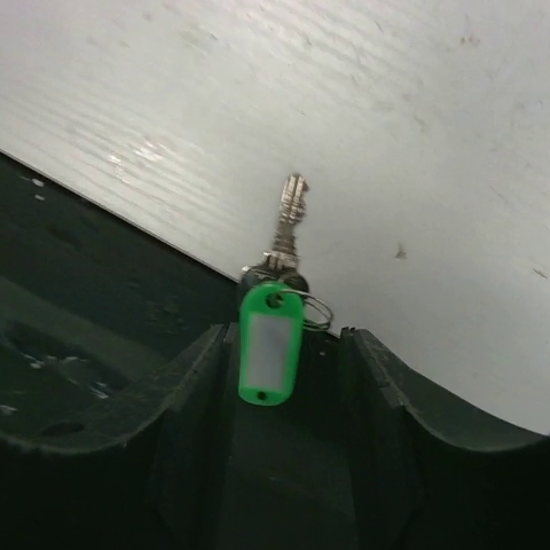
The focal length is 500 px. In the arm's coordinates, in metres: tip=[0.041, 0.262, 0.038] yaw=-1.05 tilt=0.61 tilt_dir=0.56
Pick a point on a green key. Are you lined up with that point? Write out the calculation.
Green key: pixel (272, 308)
Going straight down, the gripper lands at: (291, 306)
Gap right in the picture ≈ -0.007 m
Gap up in the picture ≈ 0.000 m
Picture right, in the arm's axes = (cos(yaw), sin(yaw)) = (cos(-1.05), sin(-1.05)) = (0.498, -0.867)
Picture up, in the arm's axes = (-sin(yaw), cos(yaw)) = (0.867, 0.498)
Move = gap right * picture right + gap up * picture up = -0.007 * (0.498, -0.867) + 0.000 * (0.867, 0.498) = (-0.003, 0.006) m
Target = tip + move = (0.041, 0.262) + (-0.003, 0.006) = (0.038, 0.268) m
Distance to move = sqrt((-0.003)^2 + 0.006^2) = 0.007 m
Lined up (within 0.02 m)? 0.007 < 0.02, so yes
